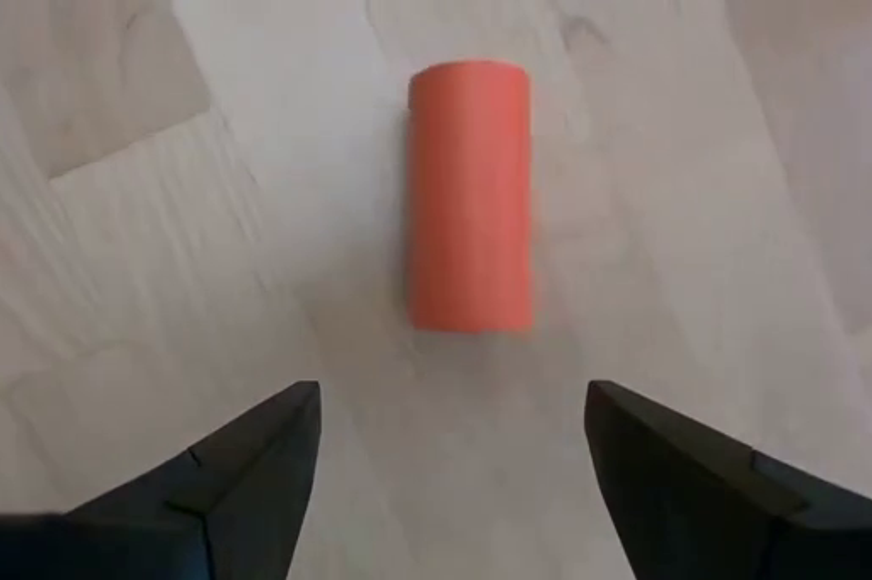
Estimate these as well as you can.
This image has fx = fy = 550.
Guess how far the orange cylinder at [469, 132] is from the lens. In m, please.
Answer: 0.120 m
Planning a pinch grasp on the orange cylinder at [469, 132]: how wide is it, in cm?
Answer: 2.7 cm
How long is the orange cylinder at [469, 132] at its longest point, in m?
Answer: 0.059 m
